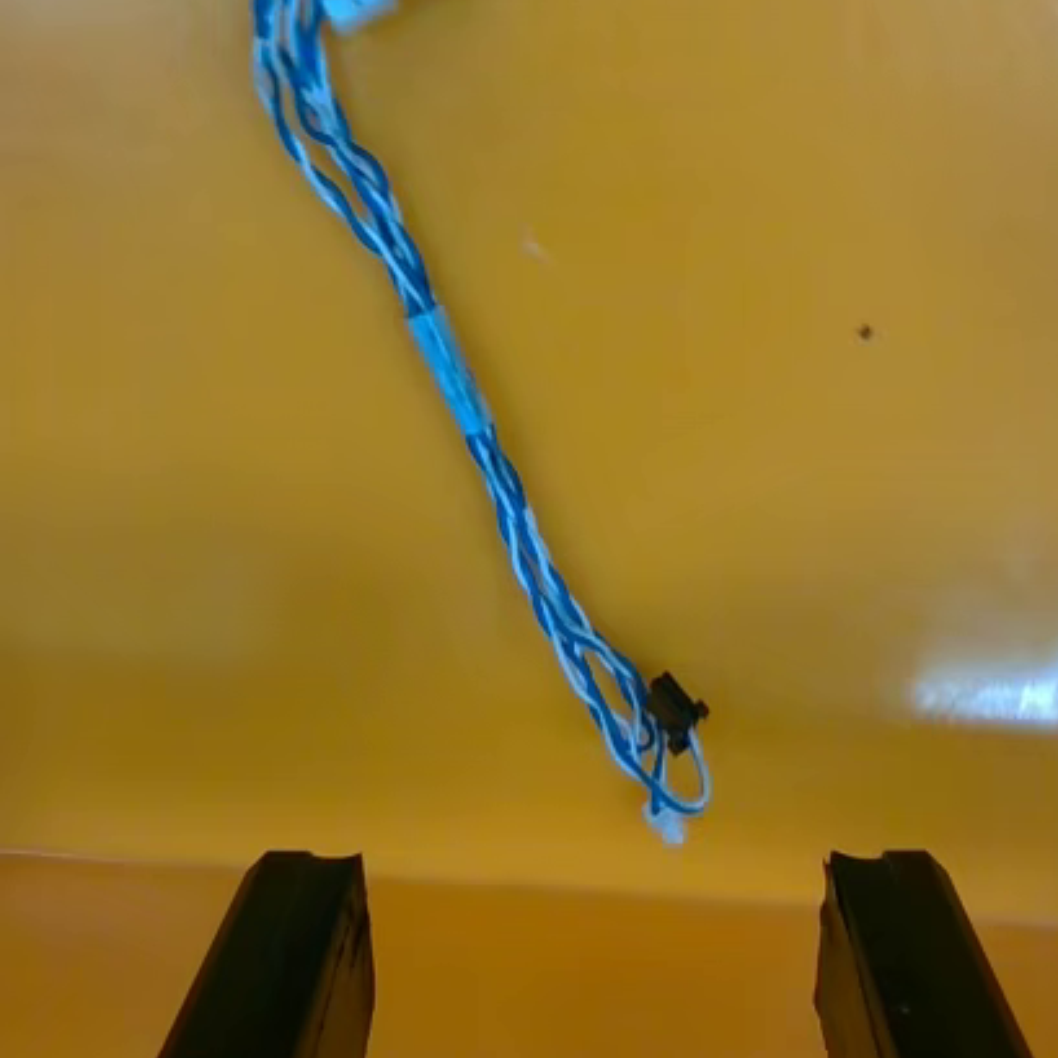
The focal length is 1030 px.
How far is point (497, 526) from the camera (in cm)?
16.5
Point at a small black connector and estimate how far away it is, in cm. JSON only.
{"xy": [671, 707], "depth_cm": 17.6}
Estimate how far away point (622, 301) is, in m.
0.15
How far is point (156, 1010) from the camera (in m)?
0.17
